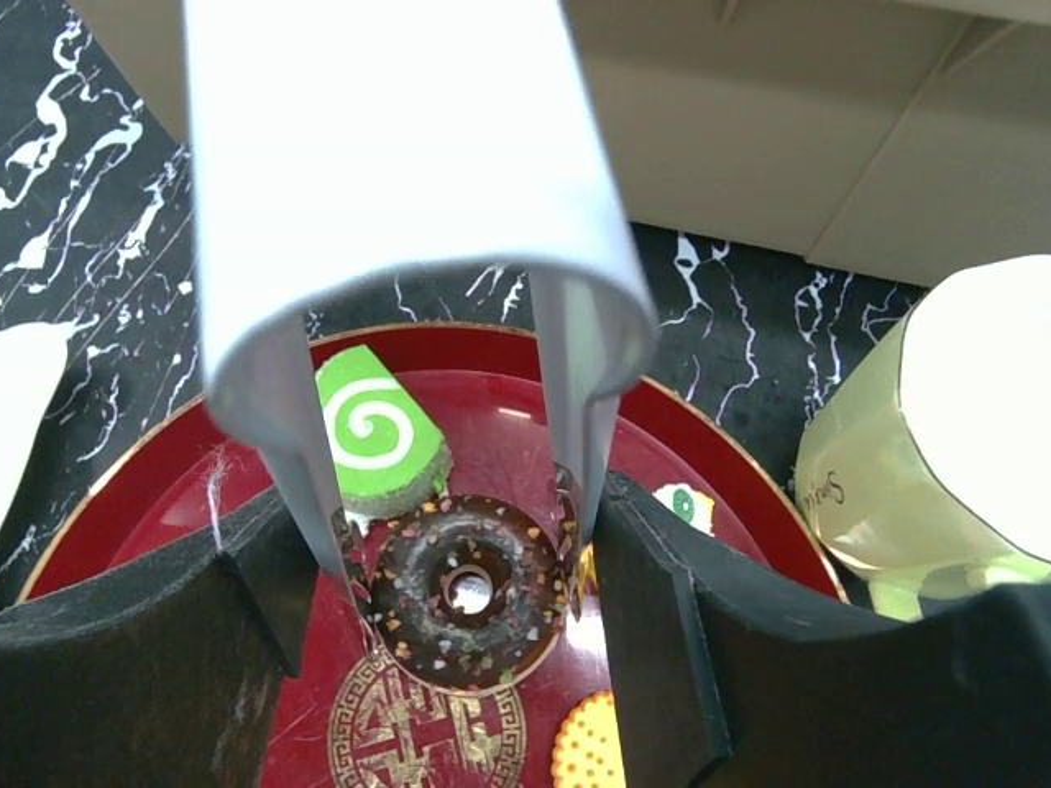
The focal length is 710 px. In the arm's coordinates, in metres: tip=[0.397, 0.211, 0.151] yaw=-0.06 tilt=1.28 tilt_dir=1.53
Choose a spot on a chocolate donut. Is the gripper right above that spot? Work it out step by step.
Chocolate donut: pixel (468, 542)
Going straight down, the gripper lands at: (454, 485)
Offset right in the picture: about -0.007 m
Offset up in the picture: about 0.010 m (measured parallel to the ground, though from here the point appears below the landing spot)
Picture right, in the arm's axes = (cos(yaw), sin(yaw)) = (cos(-0.06), sin(-0.06)) = (0.998, -0.060)
Picture up, in the arm's axes = (-sin(yaw), cos(yaw)) = (0.060, 0.998)
Move = offset right * picture right + offset up * picture up = -0.007 * (0.998, -0.060) + 0.010 * (0.060, 0.998) = (-0.006, 0.010) m
Goal = tip + move = (0.397, 0.211) + (-0.006, 0.010) = (0.391, 0.221) m
Length of the move = sqrt((-0.006)^2 + 0.010^2) = 0.012 m
Lined up (within 0.02 m)? 0.012 < 0.02, so yes
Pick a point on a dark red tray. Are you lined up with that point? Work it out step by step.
Dark red tray: pixel (371, 729)
Going straight down, the gripper lands at: (454, 485)
Offset right in the picture: about -0.044 m
Offset up in the picture: about -0.049 m
Picture right, in the arm's axes = (cos(yaw), sin(yaw)) = (cos(-0.06), sin(-0.06)) = (0.998, -0.060)
Picture up, in the arm's axes = (-sin(yaw), cos(yaw)) = (0.060, 0.998)
Move = offset right * picture right + offset up * picture up = -0.044 * (0.998, -0.060) + (-0.049) * (0.060, 0.998) = (-0.047, -0.046) m
Goal = tip + move = (0.397, 0.211) + (-0.047, -0.046) = (0.350, 0.165) m
Length of the move = sqrt((-0.047)^2 + (-0.046)^2) = 0.066 m
Lined up (within 0.02 m)? 0.066 >= 0.02, so no
